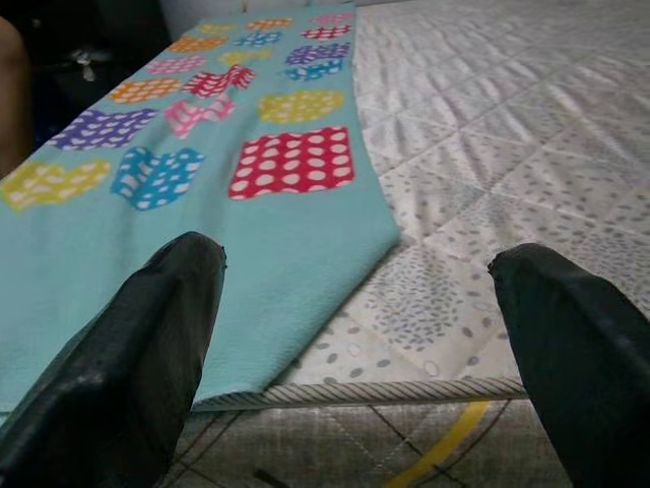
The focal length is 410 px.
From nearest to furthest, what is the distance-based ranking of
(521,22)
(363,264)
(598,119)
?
(363,264)
(598,119)
(521,22)

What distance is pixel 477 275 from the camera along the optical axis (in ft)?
1.005

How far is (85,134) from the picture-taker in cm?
60.9

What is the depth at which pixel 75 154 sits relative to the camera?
558mm

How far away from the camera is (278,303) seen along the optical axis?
0.288 metres

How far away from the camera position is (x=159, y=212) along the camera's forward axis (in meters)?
0.411

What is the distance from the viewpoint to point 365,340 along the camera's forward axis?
27.0 cm

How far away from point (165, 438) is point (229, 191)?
0.380 meters

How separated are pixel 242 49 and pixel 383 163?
65.8 cm

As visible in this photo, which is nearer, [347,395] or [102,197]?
[347,395]

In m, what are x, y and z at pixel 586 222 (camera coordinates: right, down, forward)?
(0.219, -0.015, 0.338)

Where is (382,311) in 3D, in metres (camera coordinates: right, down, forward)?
(0.041, 0.050, 0.288)

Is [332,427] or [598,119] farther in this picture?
[598,119]

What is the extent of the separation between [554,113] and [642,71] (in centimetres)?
20.0

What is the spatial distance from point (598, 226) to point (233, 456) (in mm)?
326

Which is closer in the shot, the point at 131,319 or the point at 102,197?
the point at 131,319

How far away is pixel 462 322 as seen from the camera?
27.3 centimetres

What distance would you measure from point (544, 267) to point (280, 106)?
0.591 metres

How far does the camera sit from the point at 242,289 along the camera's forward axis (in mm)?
305

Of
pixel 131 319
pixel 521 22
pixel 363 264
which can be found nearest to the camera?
pixel 131 319

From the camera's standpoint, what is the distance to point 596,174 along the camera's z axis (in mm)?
390

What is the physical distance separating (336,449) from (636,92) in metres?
0.586

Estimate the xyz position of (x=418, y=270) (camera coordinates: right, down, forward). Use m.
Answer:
(0.073, 0.024, 0.317)
